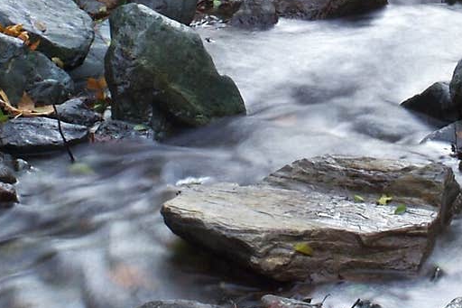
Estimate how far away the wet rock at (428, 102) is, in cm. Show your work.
Opposite edges: (400, 104), (453, 104)
Physical size ≈ 24.9 cm
Size in pixels = 453 - 400 = 53 px
Focal length ≈ 990 px
Distance from the camera = focal length * physical size / size in pixels = 990 * 24.9 / 53 = 465.1 cm
